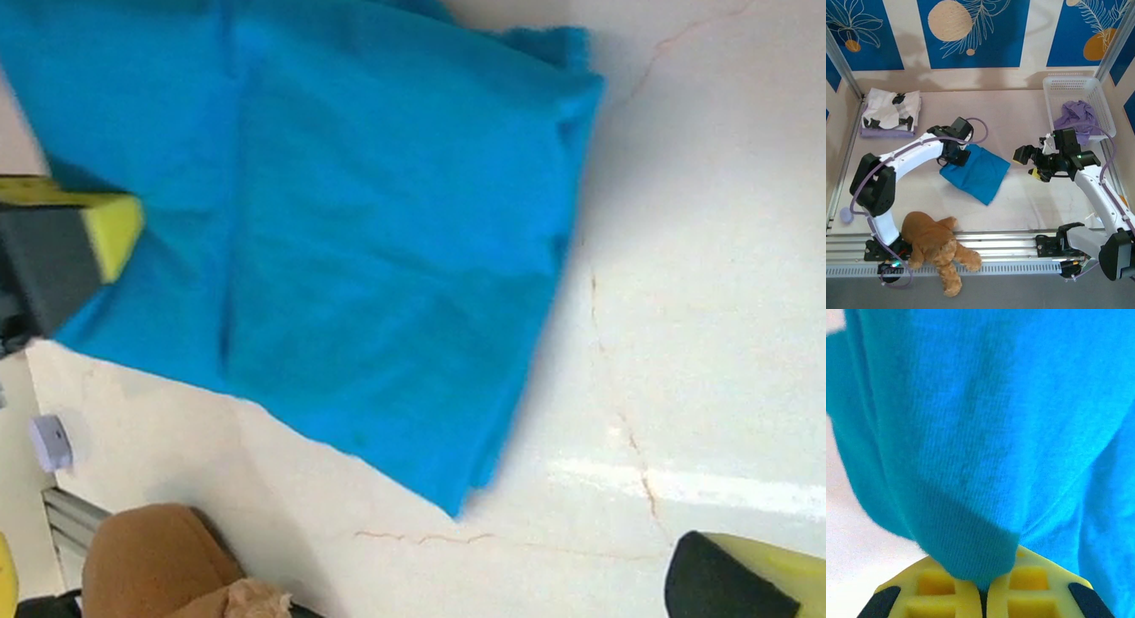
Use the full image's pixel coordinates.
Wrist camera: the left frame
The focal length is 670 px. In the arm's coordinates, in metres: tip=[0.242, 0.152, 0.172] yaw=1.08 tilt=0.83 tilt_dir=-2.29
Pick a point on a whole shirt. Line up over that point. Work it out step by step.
Whole shirt: at (338, 241)
Where the gripper would land: (732, 331)
Offset right in the image ≈ -0.125 m
Offset up in the image ≈ 0.017 m
Image right, in the arm's axes = (cos(yaw), sin(yaw)) = (cos(1.08), sin(1.08)) = (0.471, 0.882)
Image up, in the arm's axes = (-sin(yaw), cos(yaw)) = (-0.882, 0.471)
Move = offset right * image right + offset up * image up = -0.125 * (0.471, 0.882) + 0.017 * (-0.882, 0.471) = (-0.074, -0.102) m
New position = tip + move = (0.242, 0.152) + (-0.074, -0.102) = (0.168, 0.050) m
Distance to move = sqrt((-0.074)^2 + (-0.102)^2) = 0.126 m
Lined up to begin with (within 0.02 m)? 0.126 >= 0.02, so no
